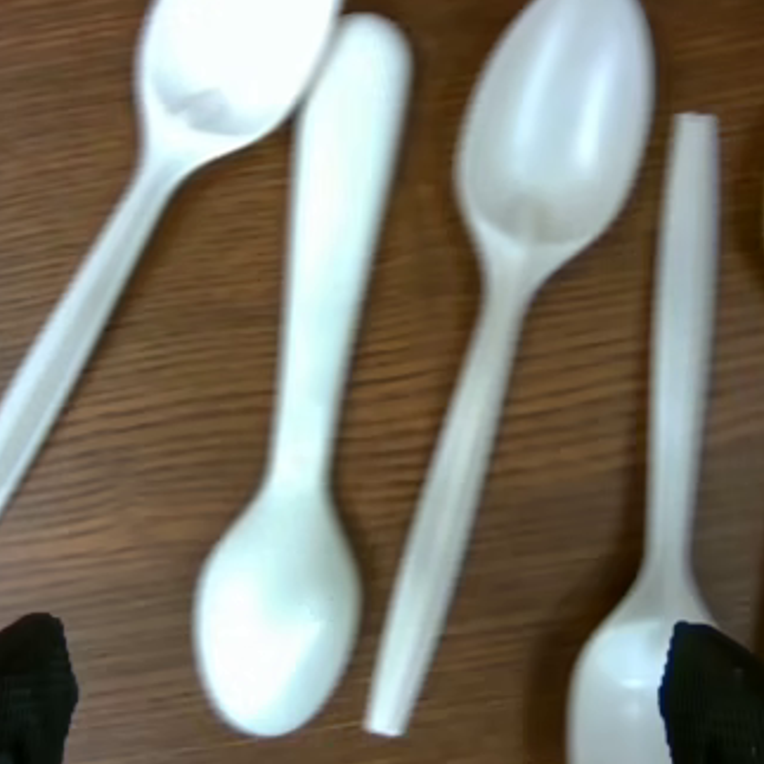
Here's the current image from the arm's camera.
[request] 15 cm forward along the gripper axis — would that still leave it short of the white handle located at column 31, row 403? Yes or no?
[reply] No.
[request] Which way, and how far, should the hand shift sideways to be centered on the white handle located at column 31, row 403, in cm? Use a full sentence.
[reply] For the fingers to line up with the white handle located at column 31, row 403, the hand should shift 7.5 cm left.
